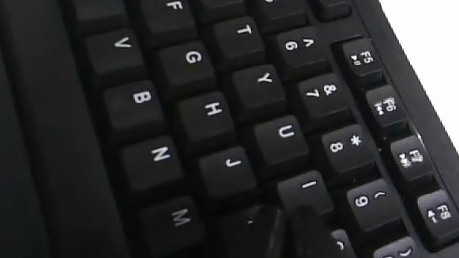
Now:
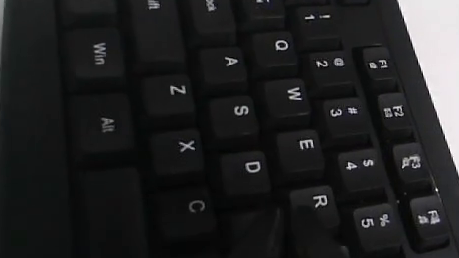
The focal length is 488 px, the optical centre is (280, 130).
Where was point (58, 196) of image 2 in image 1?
out of view
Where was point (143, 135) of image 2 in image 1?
out of view
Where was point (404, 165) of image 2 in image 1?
out of view
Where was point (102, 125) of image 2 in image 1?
out of view
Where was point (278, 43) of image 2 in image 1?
out of view
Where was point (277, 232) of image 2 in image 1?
on the gripper
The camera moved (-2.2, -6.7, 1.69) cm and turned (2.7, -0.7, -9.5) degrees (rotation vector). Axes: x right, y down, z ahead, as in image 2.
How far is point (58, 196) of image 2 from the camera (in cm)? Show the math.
Match in image 1: out of view, so can't triangulate
Estimated depth ≈ 13.8 cm
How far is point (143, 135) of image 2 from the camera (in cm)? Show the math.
Match in image 1: out of view, so can't triangulate
Estimated depth ≈ 14.9 cm
